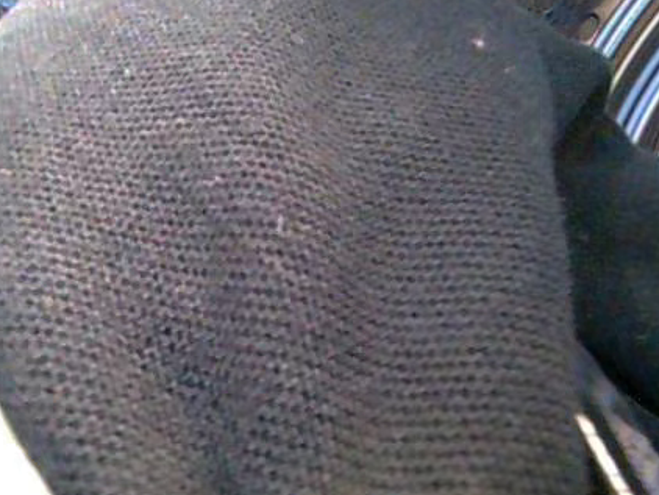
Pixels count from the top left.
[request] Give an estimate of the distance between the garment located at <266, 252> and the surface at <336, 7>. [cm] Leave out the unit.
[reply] 2.9
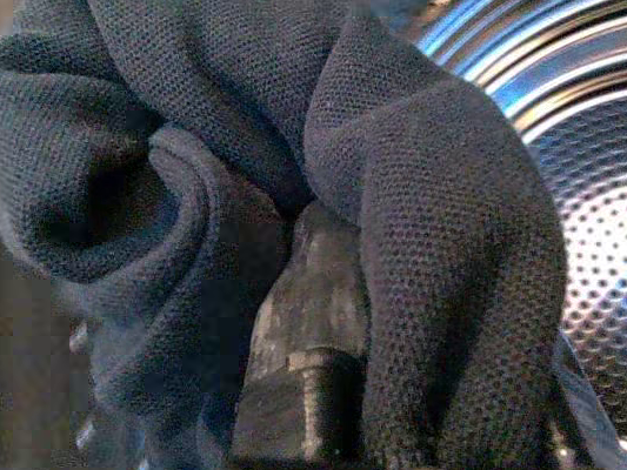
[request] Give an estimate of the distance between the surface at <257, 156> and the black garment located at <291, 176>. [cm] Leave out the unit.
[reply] 0.8
